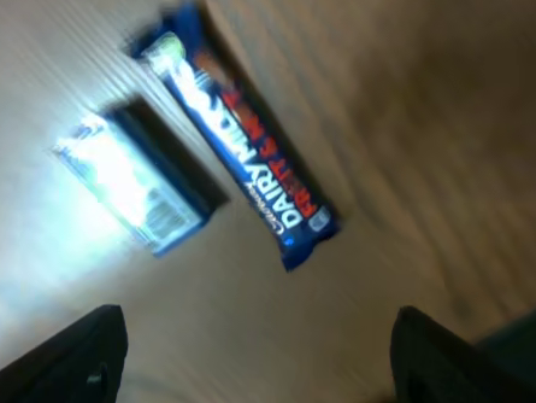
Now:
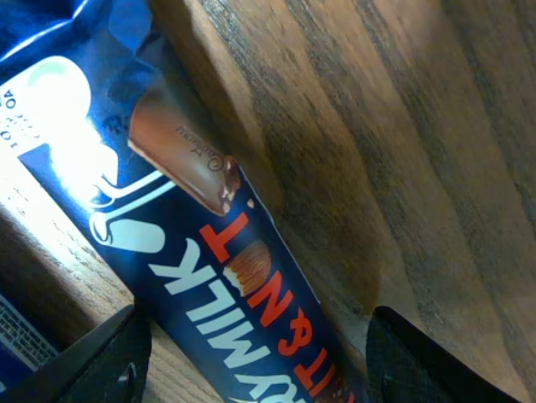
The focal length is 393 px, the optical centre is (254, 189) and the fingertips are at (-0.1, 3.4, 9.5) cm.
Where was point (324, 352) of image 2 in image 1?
[284, 160]
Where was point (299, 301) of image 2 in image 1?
[267, 131]
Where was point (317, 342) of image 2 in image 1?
[279, 154]
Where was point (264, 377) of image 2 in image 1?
[256, 166]
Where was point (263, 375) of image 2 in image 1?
[255, 165]
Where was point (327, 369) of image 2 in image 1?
[286, 169]
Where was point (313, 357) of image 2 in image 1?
[278, 159]
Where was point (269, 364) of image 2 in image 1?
[257, 159]
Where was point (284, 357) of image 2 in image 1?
[263, 156]
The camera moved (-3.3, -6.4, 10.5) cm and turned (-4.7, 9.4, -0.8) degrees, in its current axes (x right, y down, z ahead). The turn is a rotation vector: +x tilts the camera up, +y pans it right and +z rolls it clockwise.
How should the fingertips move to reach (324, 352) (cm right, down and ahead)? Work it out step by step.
Match in image 1: (284, 160)
Lens distortion: small
With the camera's turn undone = (284, 160) rotated by (4.7, -9.4, 0.8) degrees = (220, 127)
Shift in y = 127 − 352 = -225 px
Pixels from centre = 127 − 189 = -62 px
Depth = (focal length × move down − pixels from centre × move ahead) / shift = (393 × (-6.4) − (-62) × 10.5) / (-225) = (-2515.2 − (-651)) / (-225) = -1864.2 / (-225) = 8.3 cm
Right of the camera = (x − centre x) × depth / focal length = (324 − 254) × 8.3 / 393 = 1.5 cm
Down from the camera = (y − centre y) × depth / focal length = (352 − 189) × 8.3 / 393 = 3.4 cm
From the fingertips = (right, down, depth) − fingertips = (1.5, 3.4, 8.3) − (-0.1, 3.4, 9.5) = (1.6, 0.0, -1.2) cm
If I closed now, would that point be between the fingertips? yes
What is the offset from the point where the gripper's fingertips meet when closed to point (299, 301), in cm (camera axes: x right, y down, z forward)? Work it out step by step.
Match in image 1: (267, 131)
Lens distortion: small
With the camera's turn undone = (267, 131) rotated by (4.7, -9.4, 0.8) degrees = (203, 97)
Shift in y = 97 − 301 = -204 px
Pixels from centre = 97 − 189 = -92 px
Depth = (focal length × move down − pixels from centre × move ahead) / shift = (393 × (-6.4) − (-92) × 10.5) / (-204) = (-2515.2 − (-966)) / (-204) = -1549.2 / (-204) = 7.6 cm
Right of the camera = (x − centre x) × depth / focal length = (299 − 254) × 7.6 / 393 = 0.9 cm
Down from the camera = (y − centre y) × depth / focal length = (301 − 189) × 7.6 / 393 = 2.2 cm
From the fingertips = (right, down, depth) − fingertips = (0.9, 2.2, 7.6) − (-0.1, 3.4, 9.5) = (1.0, -1.2, -1.9) cm
If I closed now, would that point be between the fingertips? no
